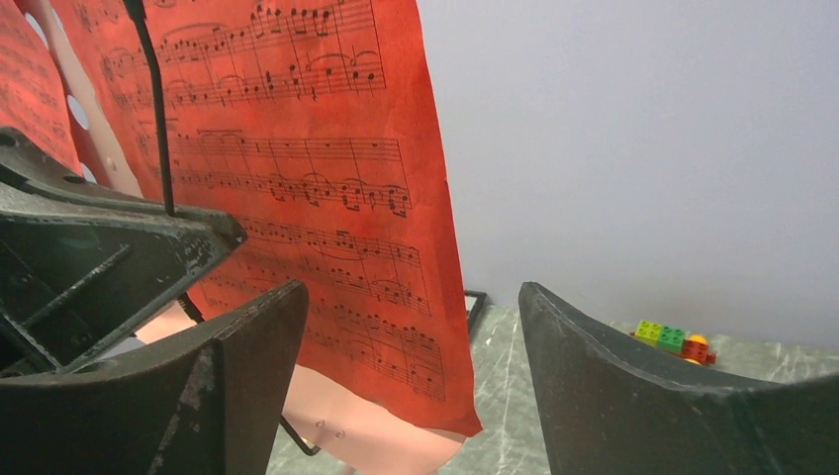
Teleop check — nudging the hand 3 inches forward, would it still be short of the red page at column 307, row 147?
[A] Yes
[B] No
[B] No
